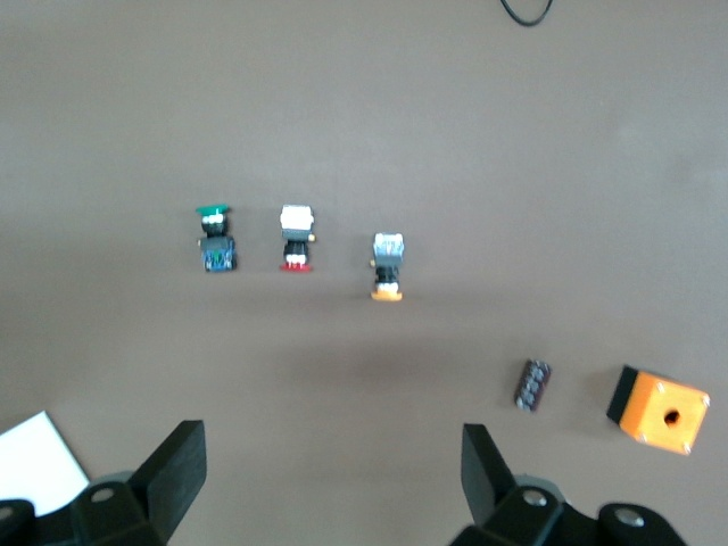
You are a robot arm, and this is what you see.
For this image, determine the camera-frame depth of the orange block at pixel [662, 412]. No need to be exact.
531 mm
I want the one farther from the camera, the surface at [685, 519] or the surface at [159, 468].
the surface at [685, 519]
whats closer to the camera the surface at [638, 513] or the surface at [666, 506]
the surface at [638, 513]
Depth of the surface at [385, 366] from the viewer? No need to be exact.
578 mm
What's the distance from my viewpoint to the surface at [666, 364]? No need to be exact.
589 mm
